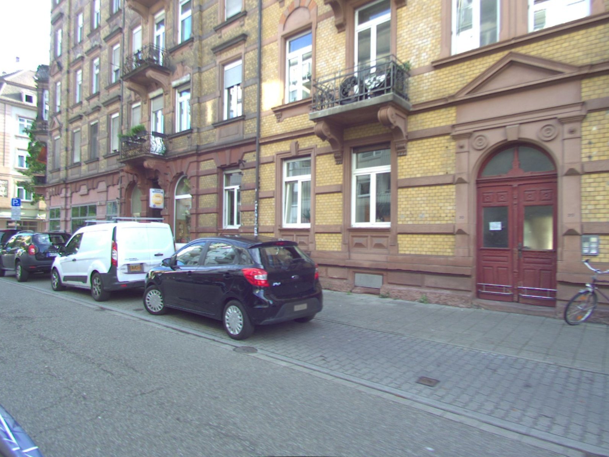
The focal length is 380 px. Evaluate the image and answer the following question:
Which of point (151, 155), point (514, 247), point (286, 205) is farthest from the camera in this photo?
point (151, 155)

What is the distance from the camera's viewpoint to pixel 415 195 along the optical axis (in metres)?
8.83

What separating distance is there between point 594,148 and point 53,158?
27.4 meters

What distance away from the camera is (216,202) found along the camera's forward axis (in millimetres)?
13558

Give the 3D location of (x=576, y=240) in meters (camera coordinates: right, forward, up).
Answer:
(4.89, 6.90, -0.20)

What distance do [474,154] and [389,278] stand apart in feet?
10.7

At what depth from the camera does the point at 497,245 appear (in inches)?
356

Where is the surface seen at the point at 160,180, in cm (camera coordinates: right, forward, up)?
(-585, 1531, 187)

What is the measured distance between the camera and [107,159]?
19118mm

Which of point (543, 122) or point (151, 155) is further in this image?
point (151, 155)

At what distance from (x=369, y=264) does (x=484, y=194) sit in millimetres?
3019

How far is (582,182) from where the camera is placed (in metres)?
6.86

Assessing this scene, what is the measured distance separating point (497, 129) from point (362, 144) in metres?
3.14

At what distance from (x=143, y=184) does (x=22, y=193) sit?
35.5 m

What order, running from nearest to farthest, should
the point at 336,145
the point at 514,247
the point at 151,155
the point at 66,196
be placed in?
the point at 514,247 → the point at 336,145 → the point at 151,155 → the point at 66,196

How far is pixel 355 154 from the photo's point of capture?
10168mm

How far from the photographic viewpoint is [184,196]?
15.0m

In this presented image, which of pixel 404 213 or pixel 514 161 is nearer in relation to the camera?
pixel 514 161

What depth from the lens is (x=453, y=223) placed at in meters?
8.29

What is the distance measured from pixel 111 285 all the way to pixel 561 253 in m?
9.13

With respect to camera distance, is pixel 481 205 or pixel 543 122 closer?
pixel 543 122

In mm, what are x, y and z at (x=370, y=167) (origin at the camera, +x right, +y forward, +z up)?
(1904, 10996, 1706)

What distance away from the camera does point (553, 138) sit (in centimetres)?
711
